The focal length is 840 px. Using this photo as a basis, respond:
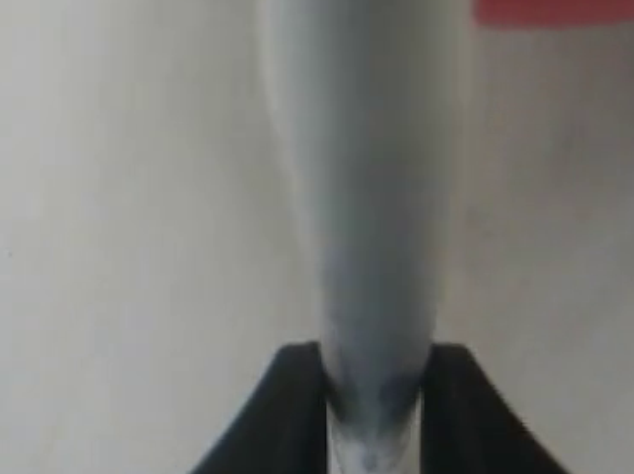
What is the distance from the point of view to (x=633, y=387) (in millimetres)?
171

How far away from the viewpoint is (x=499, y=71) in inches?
6.49

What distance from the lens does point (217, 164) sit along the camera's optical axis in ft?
0.727

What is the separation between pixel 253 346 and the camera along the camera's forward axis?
23.7cm

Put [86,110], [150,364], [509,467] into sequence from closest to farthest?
[509,467] → [86,110] → [150,364]

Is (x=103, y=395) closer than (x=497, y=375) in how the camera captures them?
No

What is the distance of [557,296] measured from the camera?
17.4cm

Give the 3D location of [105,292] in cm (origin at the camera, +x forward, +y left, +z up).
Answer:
(27.0, 6.5, -1.7)

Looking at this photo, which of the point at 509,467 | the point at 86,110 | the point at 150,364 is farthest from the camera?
the point at 150,364

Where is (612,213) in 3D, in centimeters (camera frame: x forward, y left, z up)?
(16.1, -5.7, 0.4)

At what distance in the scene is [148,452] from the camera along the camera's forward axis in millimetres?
286

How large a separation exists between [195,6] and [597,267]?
11.4cm

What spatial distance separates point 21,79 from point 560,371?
0.179 m

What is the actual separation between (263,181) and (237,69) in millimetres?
29

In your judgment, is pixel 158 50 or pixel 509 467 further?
pixel 158 50

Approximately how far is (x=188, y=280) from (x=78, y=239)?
4.7 cm

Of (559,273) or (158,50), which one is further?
(158,50)

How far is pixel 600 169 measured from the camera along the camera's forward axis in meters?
0.159

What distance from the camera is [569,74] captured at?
0.514 feet

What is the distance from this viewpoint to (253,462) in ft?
0.285

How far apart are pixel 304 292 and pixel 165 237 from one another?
0.162ft

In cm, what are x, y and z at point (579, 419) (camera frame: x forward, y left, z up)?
(18.1, -5.6, -3.9)

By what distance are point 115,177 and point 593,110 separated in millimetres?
143
